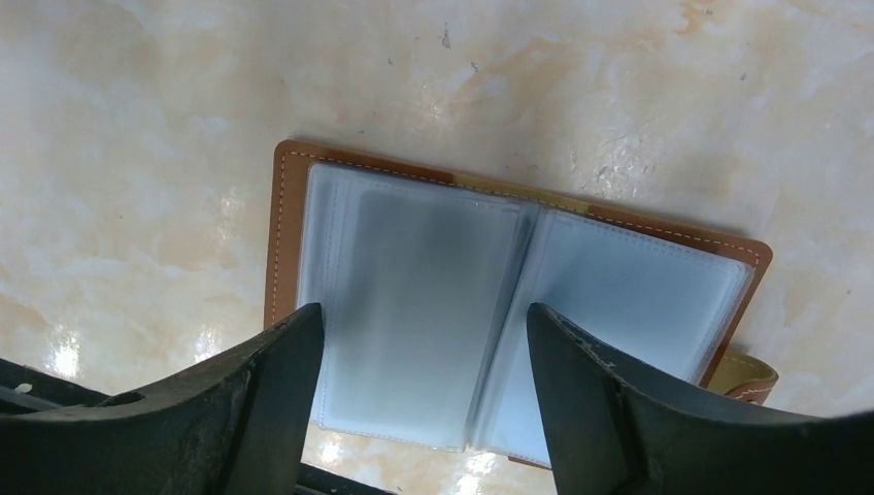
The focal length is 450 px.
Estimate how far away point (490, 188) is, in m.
0.144
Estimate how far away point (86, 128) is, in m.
0.151
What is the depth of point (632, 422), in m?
0.073
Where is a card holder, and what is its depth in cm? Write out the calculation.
Position in the image: (423, 241)
Opposite edges: (299, 291), (498, 328)
Size in the image = √((498 − 299)² + (328 − 291)²) = 202 px
True size ≈ 6.7 cm
Depth = focal length × true size / size in the image = 450 × 6.7 / 202 = 14.9 cm
